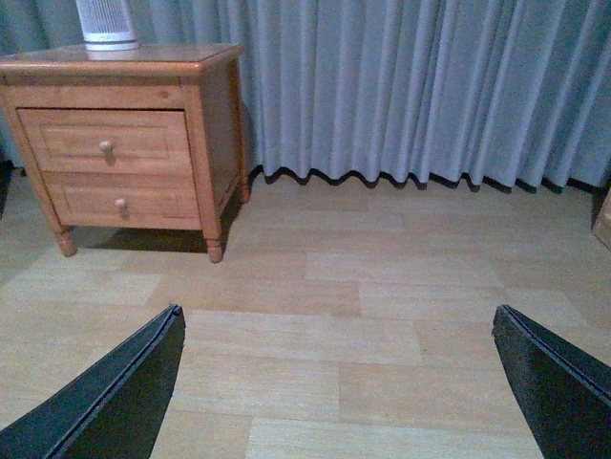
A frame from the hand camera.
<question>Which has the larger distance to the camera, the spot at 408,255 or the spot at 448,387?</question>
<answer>the spot at 408,255</answer>
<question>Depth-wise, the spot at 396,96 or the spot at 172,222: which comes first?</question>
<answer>the spot at 172,222</answer>
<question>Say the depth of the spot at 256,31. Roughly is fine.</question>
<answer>about 116 cm</answer>
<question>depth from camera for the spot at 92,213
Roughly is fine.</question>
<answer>about 94 cm</answer>
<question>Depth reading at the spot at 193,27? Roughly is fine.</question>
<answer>about 115 cm</answer>
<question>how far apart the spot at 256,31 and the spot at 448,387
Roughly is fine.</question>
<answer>about 110 cm</answer>
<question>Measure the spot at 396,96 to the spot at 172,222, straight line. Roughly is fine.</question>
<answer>about 81 cm</answer>
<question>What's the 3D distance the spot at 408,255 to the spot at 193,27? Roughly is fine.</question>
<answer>about 94 cm</answer>
